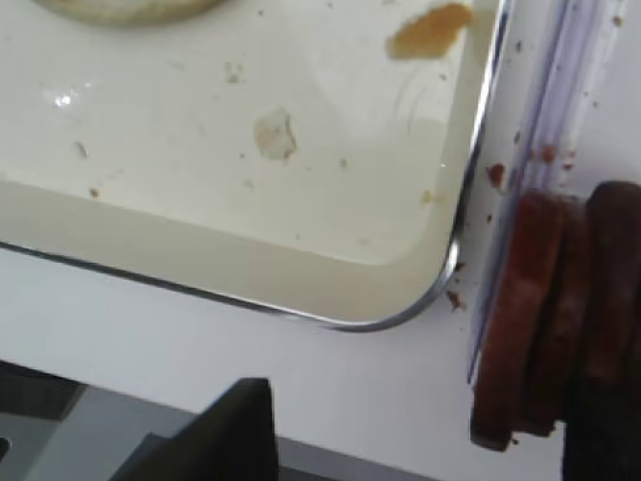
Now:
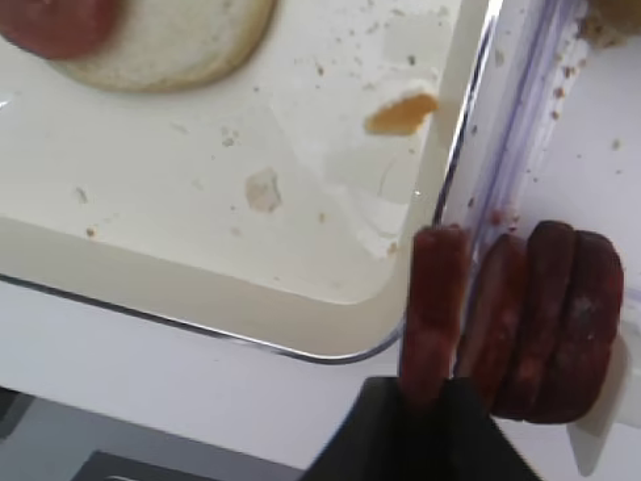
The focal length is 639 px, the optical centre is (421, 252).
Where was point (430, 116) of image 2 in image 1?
[463, 31]
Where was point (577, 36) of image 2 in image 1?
out of view
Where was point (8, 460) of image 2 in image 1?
[60, 443]
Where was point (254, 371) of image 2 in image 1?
[278, 342]
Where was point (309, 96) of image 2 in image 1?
[320, 17]
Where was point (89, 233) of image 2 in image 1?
[93, 193]
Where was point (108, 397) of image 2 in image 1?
[126, 374]
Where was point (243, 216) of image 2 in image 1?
[255, 165]
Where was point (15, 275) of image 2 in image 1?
[8, 238]
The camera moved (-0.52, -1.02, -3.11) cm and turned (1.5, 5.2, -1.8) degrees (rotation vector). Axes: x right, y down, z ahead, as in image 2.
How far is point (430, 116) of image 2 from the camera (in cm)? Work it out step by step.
In image 1: (463, 31)
Lens distortion: small
Without the rotation = (463, 31) rotated by (-1.5, -5.2, 1.8) degrees = (411, 51)
Disparity in y = 51 − 116 = -65 px
Pixels from centre = 51 − 252 = -201 px
Depth = (focal length × move down − pixels from centre × move ahead) / disparity = (639 × (-1.02) − (-201) × (-3.11)) / (-65) = (-651.78 − 625.11) / (-65) = -1276.89 / (-65) = 19.6 cm
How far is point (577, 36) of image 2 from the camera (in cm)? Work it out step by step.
In image 1: out of view, so can't triangulate
Depth by eye ≈ 19.2 cm
